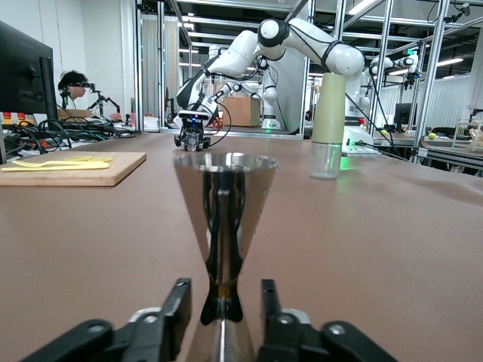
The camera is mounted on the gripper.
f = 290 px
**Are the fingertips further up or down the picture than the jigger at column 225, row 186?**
down

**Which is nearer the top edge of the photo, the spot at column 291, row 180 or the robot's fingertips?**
the spot at column 291, row 180

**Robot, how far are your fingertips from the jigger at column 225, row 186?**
8.2 cm

